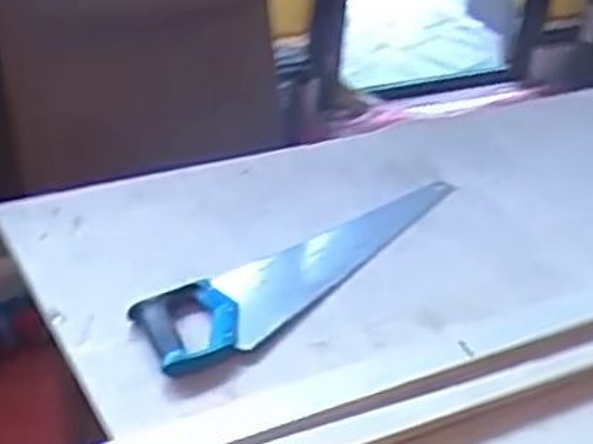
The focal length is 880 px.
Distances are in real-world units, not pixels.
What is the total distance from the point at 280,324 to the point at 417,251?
24.6 centimetres

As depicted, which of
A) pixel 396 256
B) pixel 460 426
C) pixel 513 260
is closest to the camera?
pixel 460 426

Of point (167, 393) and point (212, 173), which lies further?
point (212, 173)

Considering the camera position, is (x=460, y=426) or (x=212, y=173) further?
(x=212, y=173)

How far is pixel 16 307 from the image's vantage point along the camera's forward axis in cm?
199.8

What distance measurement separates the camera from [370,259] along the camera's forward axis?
47.28 inches

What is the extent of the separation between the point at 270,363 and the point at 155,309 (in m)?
0.153

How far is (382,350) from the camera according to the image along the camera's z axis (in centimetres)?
105.7

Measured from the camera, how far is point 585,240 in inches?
54.19

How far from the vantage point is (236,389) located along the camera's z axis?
984 millimetres

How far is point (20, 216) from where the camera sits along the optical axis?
1200 millimetres

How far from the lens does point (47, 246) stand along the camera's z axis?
3.873 ft

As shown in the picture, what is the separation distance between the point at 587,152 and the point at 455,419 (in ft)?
2.285

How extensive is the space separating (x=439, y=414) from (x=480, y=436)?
0.050m

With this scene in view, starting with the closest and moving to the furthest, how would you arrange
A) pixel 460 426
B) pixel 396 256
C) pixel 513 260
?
pixel 460 426, pixel 396 256, pixel 513 260

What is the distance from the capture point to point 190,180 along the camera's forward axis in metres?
1.361

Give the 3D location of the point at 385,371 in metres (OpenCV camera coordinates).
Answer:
(0.101, 0.172, 1.000)

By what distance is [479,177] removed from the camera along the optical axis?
4.764ft

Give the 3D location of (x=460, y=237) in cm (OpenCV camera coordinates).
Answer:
(24.8, 2.6, 133.8)

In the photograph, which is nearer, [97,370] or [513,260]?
[97,370]

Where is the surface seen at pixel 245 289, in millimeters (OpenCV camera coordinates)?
(-67, 89, 1145)

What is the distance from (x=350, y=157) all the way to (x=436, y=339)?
469mm

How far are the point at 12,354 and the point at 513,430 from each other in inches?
51.63
